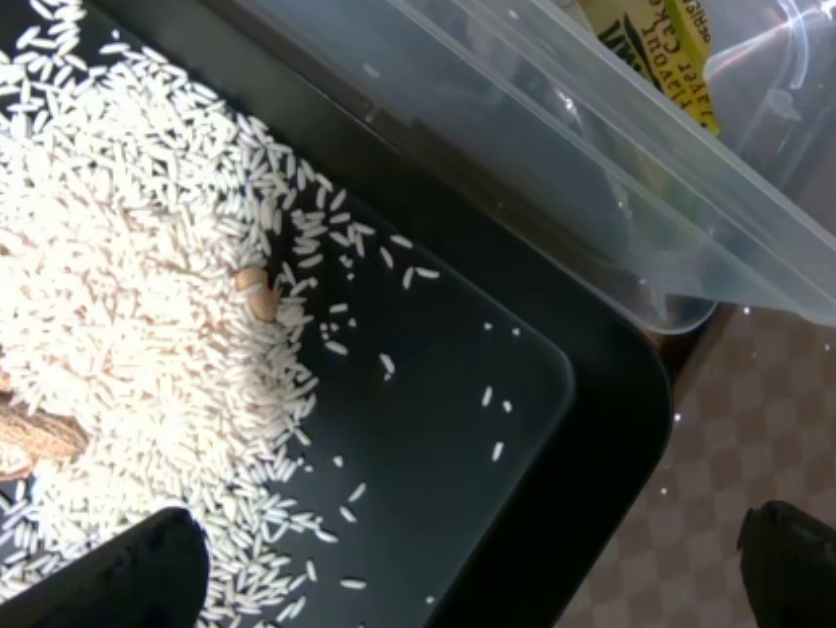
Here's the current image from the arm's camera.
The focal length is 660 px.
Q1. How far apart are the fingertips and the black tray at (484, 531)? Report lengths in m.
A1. Something like 0.115 m.

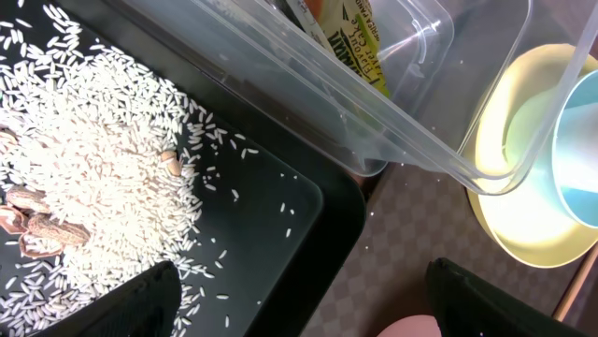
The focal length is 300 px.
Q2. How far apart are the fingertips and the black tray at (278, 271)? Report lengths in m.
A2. Something like 0.114 m.

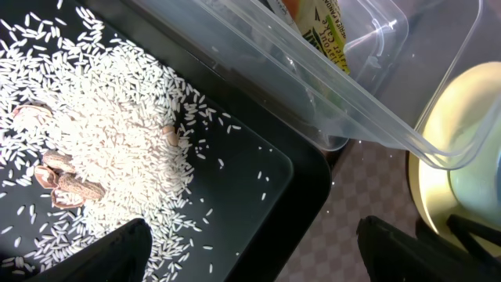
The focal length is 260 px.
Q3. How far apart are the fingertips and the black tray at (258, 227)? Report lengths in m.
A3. Something like 0.115 m.

